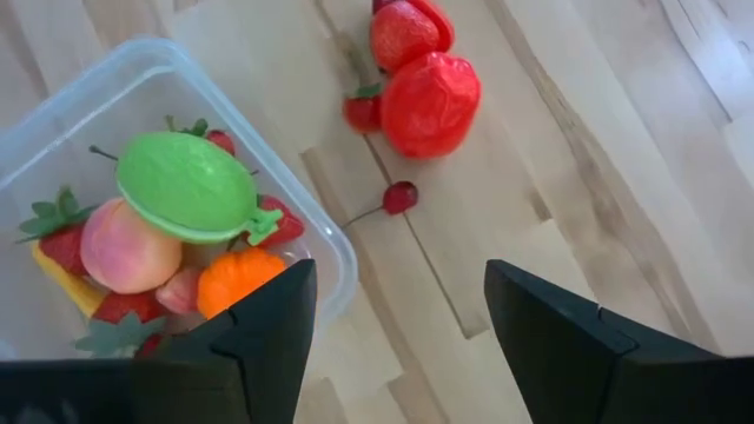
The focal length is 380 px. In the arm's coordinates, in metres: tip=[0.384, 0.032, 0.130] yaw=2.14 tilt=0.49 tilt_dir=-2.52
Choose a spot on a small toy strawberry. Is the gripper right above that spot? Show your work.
Small toy strawberry: pixel (55, 227)
Spot straight below the gripper: (398, 267)
Offset right in the picture ≈ -0.195 m
Offset up in the picture ≈ 0.022 m
Picture right, in the arm's axes = (cos(yaw), sin(yaw)) = (cos(2.14), sin(2.14)) = (-0.539, 0.842)
Picture up, in the arm's axes = (-sin(yaw), cos(yaw)) = (-0.842, -0.539)
Move = offset right × picture right + offset up × picture up = -0.195 × (-0.539, 0.842) + 0.022 × (-0.842, -0.539) = (0.087, -0.176) m
New position = tip + move = (0.384, 0.032) + (0.087, -0.176) = (0.471, -0.144) m
Distance to move = √(0.087² + (-0.176)²) = 0.196 m
Lined up (within 0.02 m)? 0.196 ≥ 0.02, so no
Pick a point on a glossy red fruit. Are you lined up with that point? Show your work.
Glossy red fruit: pixel (402, 193)
Spot straight below the gripper: (398, 267)
Offset right in the picture ≈ 0.002 m
Offset up in the picture ≈ 0.045 m
Picture right, in the arm's axes = (cos(yaw), sin(yaw)) = (cos(2.14), sin(2.14)) = (-0.539, 0.842)
Picture up, in the arm's axes = (-sin(yaw), cos(yaw)) = (-0.842, -0.539)
Move = offset right × picture right + offset up × picture up = 0.002 × (-0.539, 0.842) + 0.045 × (-0.842, -0.539) = (-0.039, -0.023) m
New position = tip + move = (0.384, 0.032) + (-0.039, -0.023) = (0.345, 0.009) m
Distance to move = √((-0.039)² + (-0.023)²) = 0.045 m
Lined up (within 0.02 m)? 0.045 ≥ 0.02, so no
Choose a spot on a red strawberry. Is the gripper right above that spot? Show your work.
Red strawberry: pixel (216, 136)
Spot straight below the gripper: (398, 267)
Offset right in the picture ≈ -0.104 m
Offset up in the picture ≈ 0.075 m
Picture right, in the arm's axes = (cos(yaw), sin(yaw)) = (cos(2.14), sin(2.14)) = (-0.539, 0.842)
Picture up, in the arm's axes = (-sin(yaw), cos(yaw)) = (-0.842, -0.539)
Move = offset right × picture right + offset up × picture up = -0.104 × (-0.539, 0.842) + 0.075 × (-0.842, -0.539) = (-0.007, -0.128) m
New position = tip + move = (0.384, 0.032) + (-0.007, -0.128) = (0.377, -0.096) m
Distance to move = √((-0.007)² + (-0.128)²) = 0.128 m
Lined up (within 0.02 m)? 0.128 ≥ 0.02, so no
